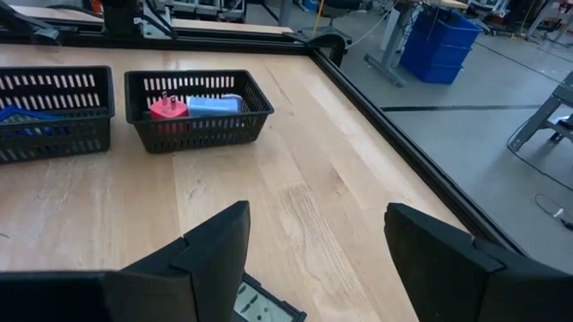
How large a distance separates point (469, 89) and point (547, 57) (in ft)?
8.982

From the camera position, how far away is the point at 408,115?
2.306 metres

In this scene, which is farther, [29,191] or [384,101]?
[384,101]

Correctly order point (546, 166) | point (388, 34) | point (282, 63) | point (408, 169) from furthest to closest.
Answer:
point (388, 34) → point (546, 166) → point (282, 63) → point (408, 169)

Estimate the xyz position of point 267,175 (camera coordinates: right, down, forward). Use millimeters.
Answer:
(-24, 15, 326)

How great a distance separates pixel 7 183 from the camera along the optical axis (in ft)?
0.838

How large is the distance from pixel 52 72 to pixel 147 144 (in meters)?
0.140

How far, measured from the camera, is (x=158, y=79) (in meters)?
0.356

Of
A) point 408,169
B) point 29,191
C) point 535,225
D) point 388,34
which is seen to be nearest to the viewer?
point 29,191

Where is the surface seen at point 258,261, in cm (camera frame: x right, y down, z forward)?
(-2.5, 8.4, 24.4)

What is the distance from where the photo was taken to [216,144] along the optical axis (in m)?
0.342

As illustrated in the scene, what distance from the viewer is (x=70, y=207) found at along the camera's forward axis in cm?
24.9

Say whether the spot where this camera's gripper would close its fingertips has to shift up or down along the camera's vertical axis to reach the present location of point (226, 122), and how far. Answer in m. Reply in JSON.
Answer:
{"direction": "up", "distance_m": 0.063}

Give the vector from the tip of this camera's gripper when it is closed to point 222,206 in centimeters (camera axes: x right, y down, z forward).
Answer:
(-7.5, 2.4, 17.2)

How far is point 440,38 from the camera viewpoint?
8.453 feet

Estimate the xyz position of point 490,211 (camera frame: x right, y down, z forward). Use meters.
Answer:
(1.149, 0.278, 1.627)

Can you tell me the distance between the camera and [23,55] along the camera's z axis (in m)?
0.420

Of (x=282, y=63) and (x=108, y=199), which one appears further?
(x=282, y=63)

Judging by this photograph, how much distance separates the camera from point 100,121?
275mm

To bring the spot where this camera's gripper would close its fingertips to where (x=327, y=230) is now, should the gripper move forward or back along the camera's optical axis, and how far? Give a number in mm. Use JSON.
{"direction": "forward", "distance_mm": 174}

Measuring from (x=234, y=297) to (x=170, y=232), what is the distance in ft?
0.614

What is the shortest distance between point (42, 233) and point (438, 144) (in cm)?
223.7

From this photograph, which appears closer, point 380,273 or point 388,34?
point 380,273

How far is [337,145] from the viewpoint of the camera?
395 mm

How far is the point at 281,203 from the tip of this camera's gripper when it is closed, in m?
0.192

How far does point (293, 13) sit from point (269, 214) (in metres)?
3.526

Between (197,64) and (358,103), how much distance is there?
28.5 cm
